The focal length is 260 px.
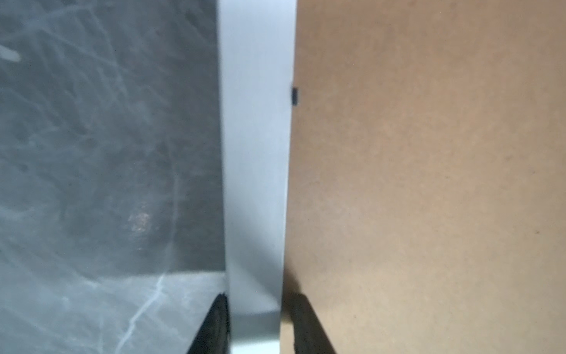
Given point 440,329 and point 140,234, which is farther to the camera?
point 440,329

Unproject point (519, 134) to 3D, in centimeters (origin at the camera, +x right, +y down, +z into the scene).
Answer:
(7.7, -1.3, 9.0)

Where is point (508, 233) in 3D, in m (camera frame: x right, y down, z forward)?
(0.085, 0.020, 0.106)

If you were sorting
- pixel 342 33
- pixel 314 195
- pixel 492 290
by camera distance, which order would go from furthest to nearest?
pixel 492 290 → pixel 314 195 → pixel 342 33

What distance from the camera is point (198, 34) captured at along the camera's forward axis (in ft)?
0.248

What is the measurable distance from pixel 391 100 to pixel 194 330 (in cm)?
11.8

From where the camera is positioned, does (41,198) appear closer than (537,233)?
Yes

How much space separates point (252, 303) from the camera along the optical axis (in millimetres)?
91

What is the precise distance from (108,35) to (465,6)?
0.328 ft

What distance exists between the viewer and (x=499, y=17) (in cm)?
7.3

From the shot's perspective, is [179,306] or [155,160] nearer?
[155,160]

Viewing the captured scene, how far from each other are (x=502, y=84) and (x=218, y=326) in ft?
0.356

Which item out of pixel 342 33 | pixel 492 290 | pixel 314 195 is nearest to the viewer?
pixel 342 33

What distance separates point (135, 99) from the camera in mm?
78

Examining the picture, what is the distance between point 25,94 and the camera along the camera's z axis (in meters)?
0.070

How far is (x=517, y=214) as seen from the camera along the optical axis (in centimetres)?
10.3

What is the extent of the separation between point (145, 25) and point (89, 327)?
11.2 cm

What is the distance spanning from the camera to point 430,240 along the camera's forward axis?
10.2 cm

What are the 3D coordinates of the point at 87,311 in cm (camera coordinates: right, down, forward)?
(-7.9, 5.0, 10.0)

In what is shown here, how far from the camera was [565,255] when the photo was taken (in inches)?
4.59

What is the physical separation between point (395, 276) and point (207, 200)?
0.258 ft

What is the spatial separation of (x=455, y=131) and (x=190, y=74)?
0.282 ft

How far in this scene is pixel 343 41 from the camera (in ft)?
0.232
